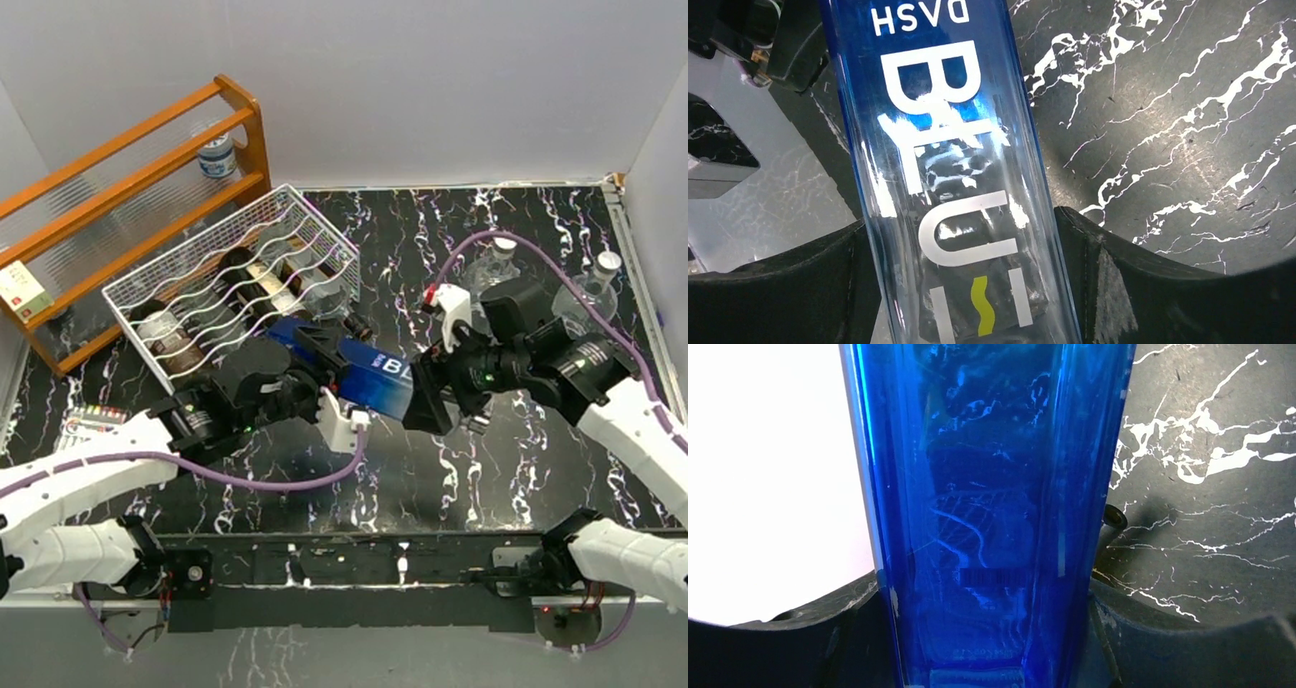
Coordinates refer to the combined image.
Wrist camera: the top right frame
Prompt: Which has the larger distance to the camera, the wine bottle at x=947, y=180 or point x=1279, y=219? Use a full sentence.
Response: When the wine bottle at x=947, y=180 and point x=1279, y=219 are compared by camera distance, the farther is point x=1279, y=219.

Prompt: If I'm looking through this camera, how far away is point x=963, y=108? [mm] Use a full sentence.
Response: The camera sees point x=963, y=108 at a depth of 100 millimeters.

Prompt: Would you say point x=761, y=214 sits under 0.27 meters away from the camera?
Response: no

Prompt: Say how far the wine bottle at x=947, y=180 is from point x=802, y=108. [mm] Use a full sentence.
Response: In the real scene, the wine bottle at x=947, y=180 and point x=802, y=108 are separated by 432 millimeters, point to point.

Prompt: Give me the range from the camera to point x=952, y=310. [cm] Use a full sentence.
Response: In camera coordinates, point x=952, y=310 has a depth of 9.7 centimeters.

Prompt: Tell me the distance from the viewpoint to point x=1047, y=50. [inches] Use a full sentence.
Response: Looking through the camera, point x=1047, y=50 is about 12.1 inches away.

